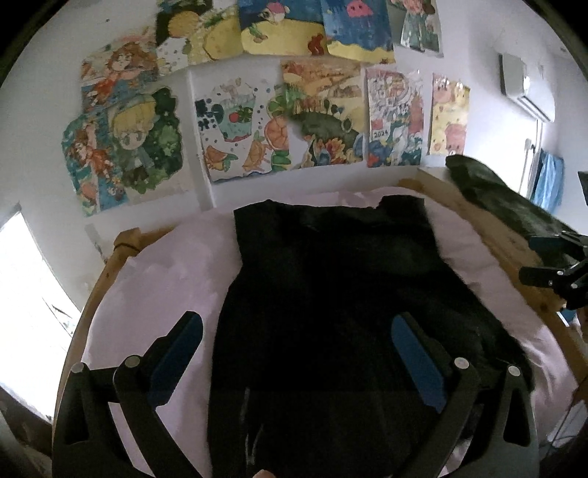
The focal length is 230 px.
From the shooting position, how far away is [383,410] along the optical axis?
0.193 m

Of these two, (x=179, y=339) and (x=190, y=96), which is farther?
(x=190, y=96)

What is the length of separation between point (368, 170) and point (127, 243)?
2.941 feet

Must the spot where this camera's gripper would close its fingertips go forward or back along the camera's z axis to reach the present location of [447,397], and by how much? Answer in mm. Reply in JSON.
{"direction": "back", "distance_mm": 82}

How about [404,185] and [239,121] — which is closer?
[239,121]

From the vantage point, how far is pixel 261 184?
714 millimetres

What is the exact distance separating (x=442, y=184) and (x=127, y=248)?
43.06 inches

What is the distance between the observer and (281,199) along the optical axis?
0.712 metres

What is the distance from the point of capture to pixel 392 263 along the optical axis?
1.482ft

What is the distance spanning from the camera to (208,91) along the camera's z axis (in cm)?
49.4

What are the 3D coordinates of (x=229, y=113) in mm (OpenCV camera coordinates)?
(-192, -388, 553)

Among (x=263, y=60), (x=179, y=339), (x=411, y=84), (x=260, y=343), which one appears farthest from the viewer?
(x=411, y=84)

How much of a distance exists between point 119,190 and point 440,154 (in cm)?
126.7

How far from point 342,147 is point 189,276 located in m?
0.615

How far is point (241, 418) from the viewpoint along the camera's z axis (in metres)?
0.218

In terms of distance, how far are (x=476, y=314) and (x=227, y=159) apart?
73.9 centimetres

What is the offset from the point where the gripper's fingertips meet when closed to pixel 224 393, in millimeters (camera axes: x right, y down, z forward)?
(-97, 167, 119)

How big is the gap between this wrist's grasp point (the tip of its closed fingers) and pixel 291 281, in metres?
0.301

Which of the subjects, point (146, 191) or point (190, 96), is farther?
point (146, 191)

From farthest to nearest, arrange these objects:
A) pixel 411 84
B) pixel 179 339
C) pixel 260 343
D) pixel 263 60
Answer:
1. pixel 411 84
2. pixel 263 60
3. pixel 260 343
4. pixel 179 339

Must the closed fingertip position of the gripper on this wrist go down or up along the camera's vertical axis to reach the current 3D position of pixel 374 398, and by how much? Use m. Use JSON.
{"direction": "down", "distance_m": 0.147}

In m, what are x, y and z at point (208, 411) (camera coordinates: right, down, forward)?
(-0.117, 0.221, 0.224)

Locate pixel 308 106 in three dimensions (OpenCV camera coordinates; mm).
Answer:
(39, -427, 592)

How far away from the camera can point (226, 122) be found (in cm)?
56.8

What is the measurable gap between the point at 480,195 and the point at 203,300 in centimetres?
76.7

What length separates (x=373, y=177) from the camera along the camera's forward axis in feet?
2.593

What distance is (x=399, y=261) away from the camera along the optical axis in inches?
17.77
